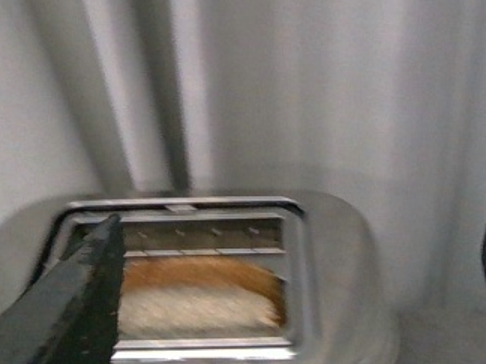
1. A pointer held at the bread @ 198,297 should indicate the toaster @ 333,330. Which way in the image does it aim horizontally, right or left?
Right.
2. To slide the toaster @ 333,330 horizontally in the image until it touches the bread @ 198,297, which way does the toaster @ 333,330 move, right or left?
Left.
